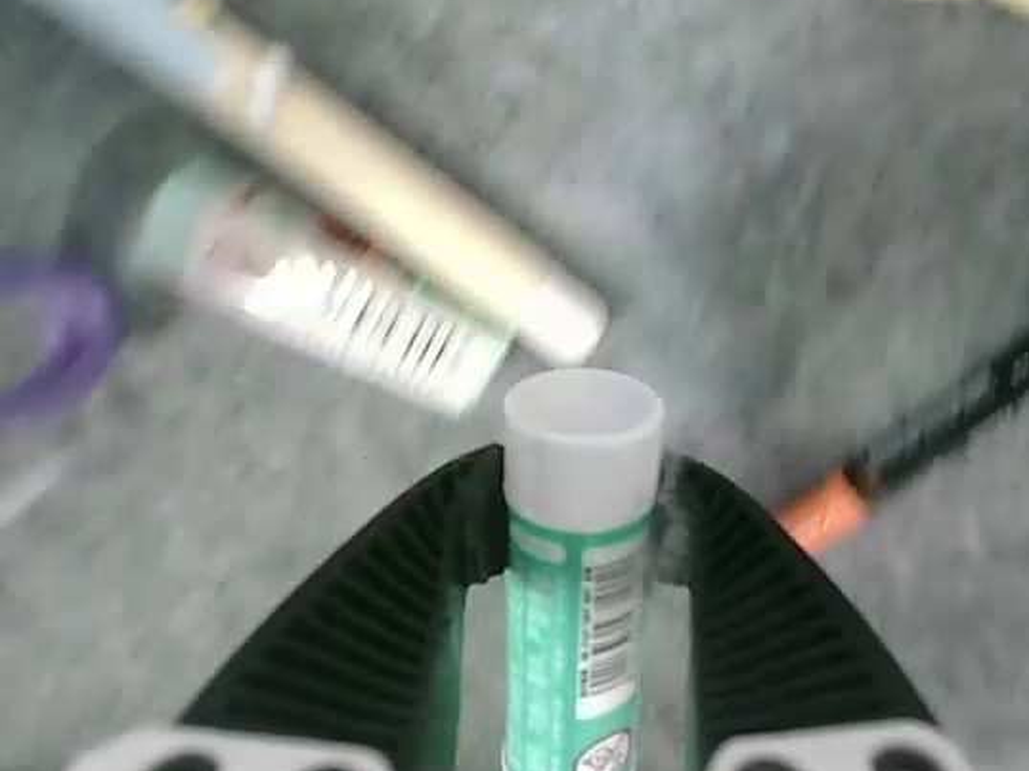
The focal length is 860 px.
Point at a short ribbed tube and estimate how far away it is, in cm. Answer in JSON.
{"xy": [314, 284], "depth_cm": 15.0}
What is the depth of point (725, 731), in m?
0.082
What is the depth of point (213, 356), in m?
0.171
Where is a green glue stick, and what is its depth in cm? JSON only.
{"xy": [580, 536], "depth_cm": 11.6}
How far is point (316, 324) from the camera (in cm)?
15.1
